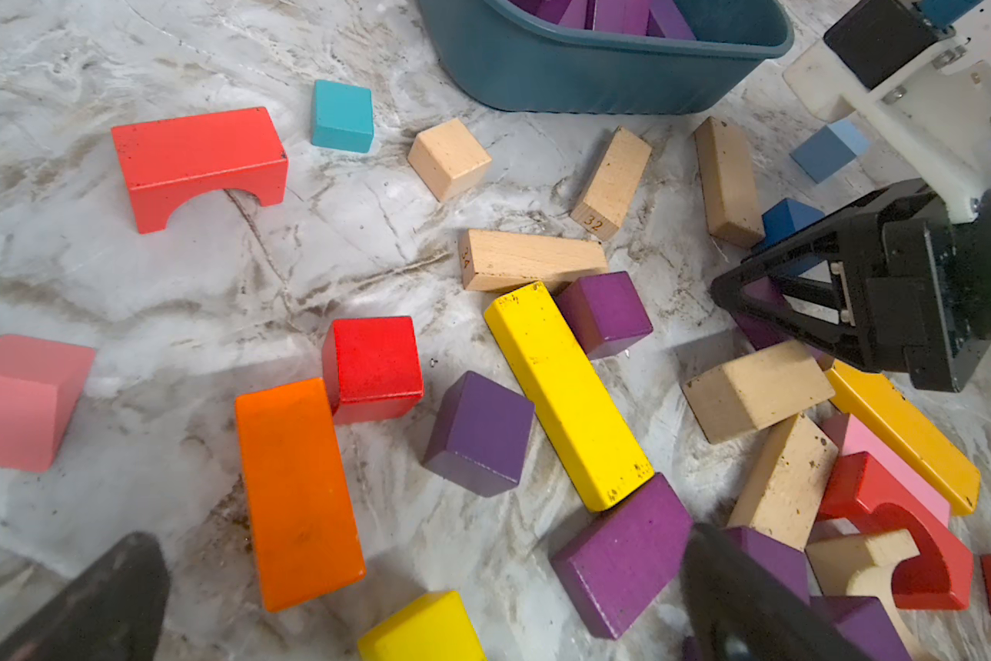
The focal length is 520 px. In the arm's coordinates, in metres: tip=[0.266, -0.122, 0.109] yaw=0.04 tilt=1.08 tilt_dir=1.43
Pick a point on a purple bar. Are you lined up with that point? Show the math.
Purple bar: at (614, 568)
Going straight down, the gripper lands at: (354, 575)
Offset right in the image ≈ 0.098 m
Offset up in the image ≈ 0.004 m
Image right, in the arm's axes = (cos(yaw), sin(yaw)) = (cos(0.04), sin(0.04)) = (0.999, 0.040)
Image up, in the arm's axes = (-sin(yaw), cos(yaw)) = (-0.040, 0.999)
Move = offset right × image right + offset up × image up = 0.098 × (0.999, 0.040) + 0.004 × (-0.040, 0.999) = (0.098, 0.008) m
New position = tip + move = (0.266, -0.122) + (0.098, 0.008) = (0.364, -0.114) m
Length of the move = √(0.098² + 0.008²) = 0.098 m
Lined up (within 0.02 m)? 0.098 ≥ 0.02, so no
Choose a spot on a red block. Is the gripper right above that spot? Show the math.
Red block: at (194, 155)
Going straight down, the gripper lands at: (354, 575)
Offset right in the image ≈ -0.070 m
Offset up in the image ≈ 0.125 m
Image right, in the arm's axes = (cos(yaw), sin(yaw)) = (cos(0.04), sin(0.04)) = (0.999, 0.040)
Image up, in the arm's axes = (-sin(yaw), cos(yaw)) = (-0.040, 0.999)
Move = offset right × image right + offset up × image up = -0.070 × (0.999, 0.040) + 0.125 × (-0.040, 0.999) = (-0.075, 0.122) m
New position = tip + move = (0.266, -0.122) + (-0.075, 0.122) = (0.191, 0.000) m
Length of the move = √((-0.075)² + 0.122²) = 0.143 m
Lined up (within 0.02 m)? 0.143 ≥ 0.02, so no
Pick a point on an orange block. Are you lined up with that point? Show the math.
Orange block: at (302, 520)
Going straight down, the gripper lands at: (354, 575)
Offset right in the image ≈ -0.017 m
Offset up in the image ≈ 0.012 m
Image right, in the arm's axes = (cos(yaw), sin(yaw)) = (cos(0.04), sin(0.04)) = (0.999, 0.040)
Image up, in the arm's axes = (-sin(yaw), cos(yaw)) = (-0.040, 0.999)
Move = offset right × image right + offset up × image up = -0.017 × (0.999, 0.040) + 0.012 × (-0.040, 0.999) = (-0.017, 0.011) m
New position = tip + move = (0.266, -0.122) + (-0.017, 0.011) = (0.249, -0.111) m
Length of the move = √((-0.017)² + 0.011²) = 0.02025 m
Lined up (within 0.02 m)? 0.02025 ≥ 0.02, so no
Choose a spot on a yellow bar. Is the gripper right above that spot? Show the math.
Yellow bar: at (599, 452)
Going straight down, the gripper lands at: (354, 575)
Offset right in the image ≈ 0.099 m
Offset up in the image ≈ 0.041 m
Image right, in the arm's axes = (cos(yaw), sin(yaw)) = (cos(0.04), sin(0.04)) = (0.999, 0.040)
Image up, in the arm's axes = (-sin(yaw), cos(yaw)) = (-0.040, 0.999)
Move = offset right × image right + offset up × image up = 0.099 × (0.999, 0.040) + 0.041 × (-0.040, 0.999) = (0.097, 0.045) m
New position = tip + move = (0.266, -0.122) + (0.097, 0.045) = (0.363, -0.077) m
Length of the move = √(0.097² + 0.045²) = 0.107 m
Lined up (within 0.02 m)? 0.107 ≥ 0.02, so no
